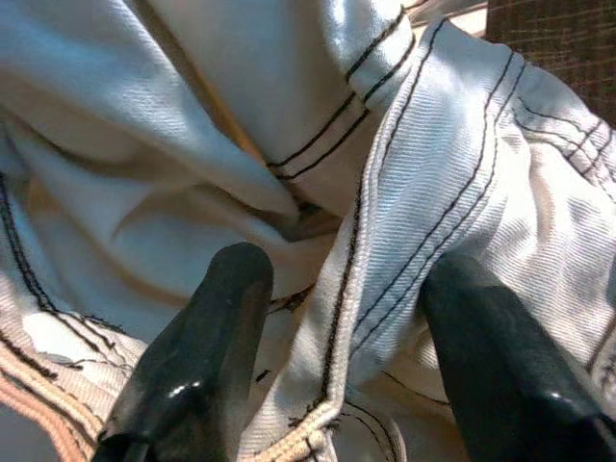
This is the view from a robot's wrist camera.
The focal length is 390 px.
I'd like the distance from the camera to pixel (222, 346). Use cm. 6.5cm
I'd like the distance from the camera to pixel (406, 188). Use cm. 8.7cm
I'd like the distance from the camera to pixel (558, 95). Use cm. 12.3cm
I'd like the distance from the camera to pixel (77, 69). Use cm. 8.5cm
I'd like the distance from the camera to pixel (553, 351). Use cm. 6.1cm
